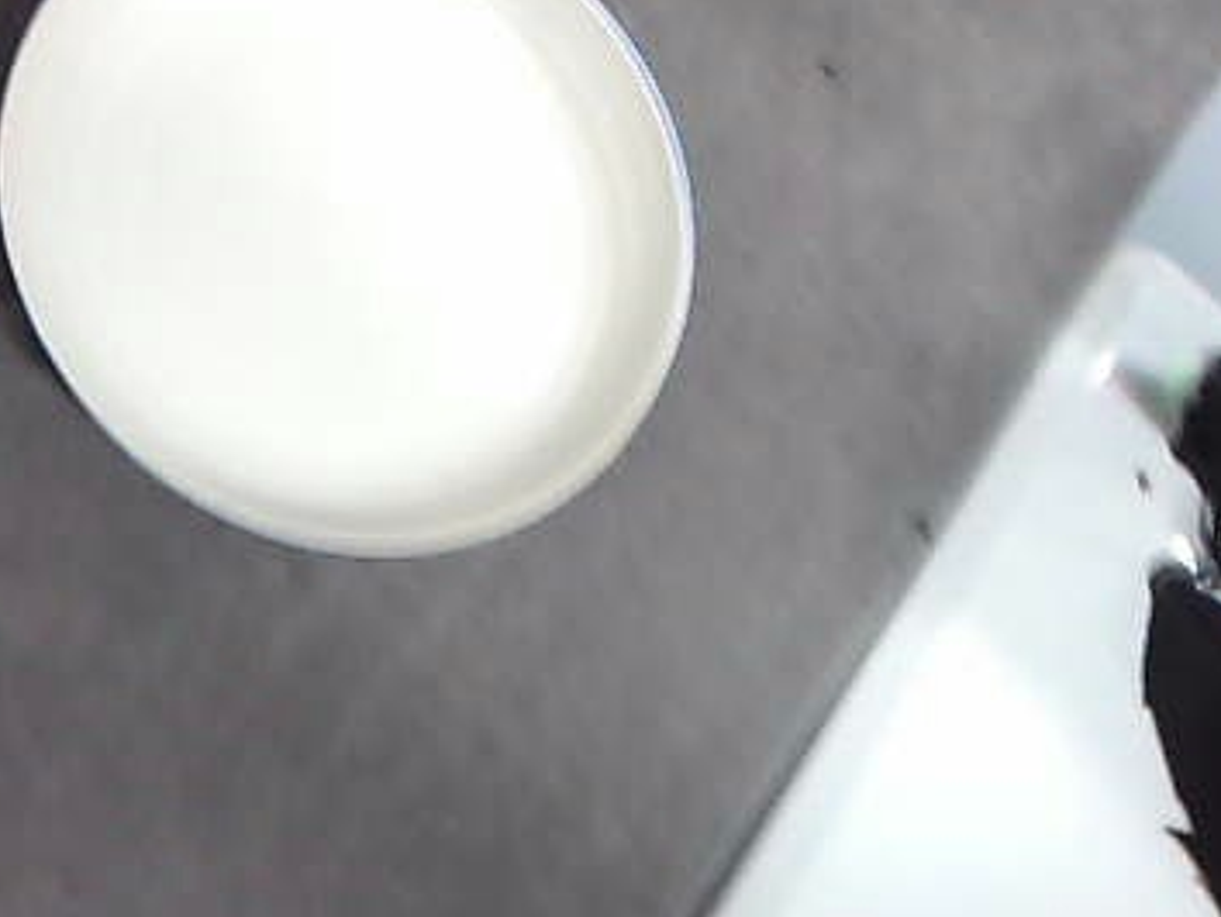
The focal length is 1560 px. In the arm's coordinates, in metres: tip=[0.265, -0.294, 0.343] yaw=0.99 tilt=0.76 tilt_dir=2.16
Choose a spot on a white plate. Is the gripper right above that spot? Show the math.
White plate: at (339, 205)
Spot straight below the gripper: (152, 756)
Error right in the image ~ 0.041 m
Error up in the image ~ 0.157 m
Image right, in the arm's axes = (cos(yaw), sin(yaw)) = (cos(0.99), sin(0.99)) = (0.549, 0.836)
Image up, in the arm's axes = (-sin(yaw), cos(yaw)) = (-0.836, 0.549)
Move = error right * image right + error up * image up = 0.041 * (0.549, 0.836) + 0.157 * (-0.836, 0.549) = (-0.109, 0.120) m
Goal = tip + move = (0.265, -0.294) + (-0.109, 0.120) = (0.156, -0.174) m
Length of the move = sqrt((-0.109)**2 + 0.120**2) = 0.162 m
Lined up (within 0.02 m)? 0.162 >= 0.02, so no
